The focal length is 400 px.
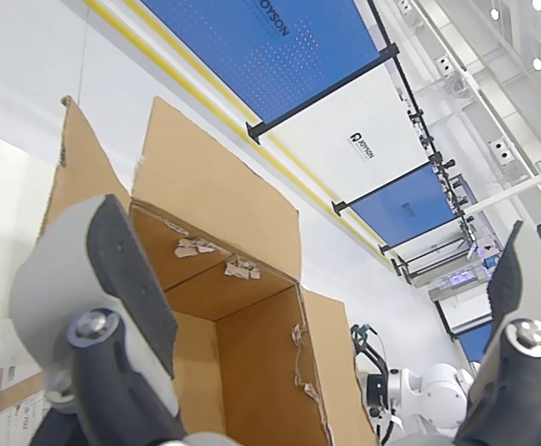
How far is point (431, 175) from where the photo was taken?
3736 mm

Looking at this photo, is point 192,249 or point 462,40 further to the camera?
point 462,40

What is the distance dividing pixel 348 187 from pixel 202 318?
3212 millimetres

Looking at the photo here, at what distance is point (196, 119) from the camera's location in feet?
7.492

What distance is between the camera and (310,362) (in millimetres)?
543

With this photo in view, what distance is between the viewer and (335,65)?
2.496 metres

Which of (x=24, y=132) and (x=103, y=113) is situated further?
(x=103, y=113)

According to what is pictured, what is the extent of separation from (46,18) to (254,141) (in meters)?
1.546

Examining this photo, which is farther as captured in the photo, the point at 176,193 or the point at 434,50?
the point at 434,50

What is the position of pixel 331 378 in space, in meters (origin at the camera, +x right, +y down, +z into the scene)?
(0.086, 0.220, 0.559)

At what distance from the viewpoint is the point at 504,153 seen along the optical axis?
7.808 m

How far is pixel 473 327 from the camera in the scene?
646.3 cm

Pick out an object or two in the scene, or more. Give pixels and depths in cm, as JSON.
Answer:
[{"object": "box", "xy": [263, 351], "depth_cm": 59.5}]

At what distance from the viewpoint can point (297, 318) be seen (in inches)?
22.56

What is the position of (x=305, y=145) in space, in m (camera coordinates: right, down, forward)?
(0.281, -0.615, 3.129)

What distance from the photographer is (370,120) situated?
9.762 ft

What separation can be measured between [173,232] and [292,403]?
28.7 centimetres

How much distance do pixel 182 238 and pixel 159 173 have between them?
7.7 centimetres
